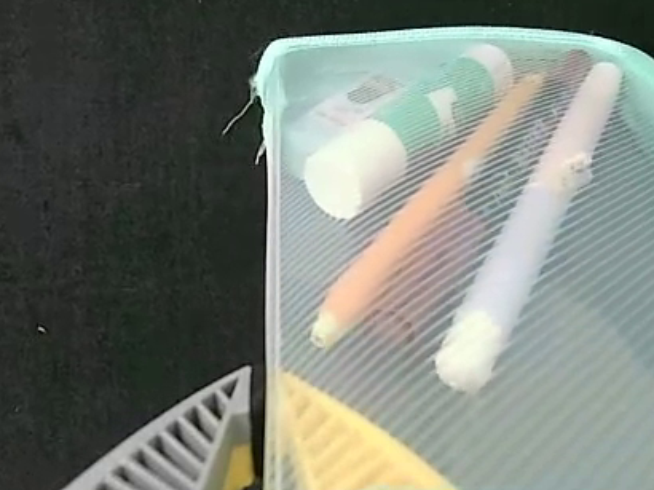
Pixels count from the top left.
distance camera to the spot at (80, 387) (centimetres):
22.8
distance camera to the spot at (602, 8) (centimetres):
23.6
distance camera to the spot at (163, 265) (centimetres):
23.1
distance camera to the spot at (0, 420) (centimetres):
22.7
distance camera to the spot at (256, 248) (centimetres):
23.1
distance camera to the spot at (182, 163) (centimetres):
23.5
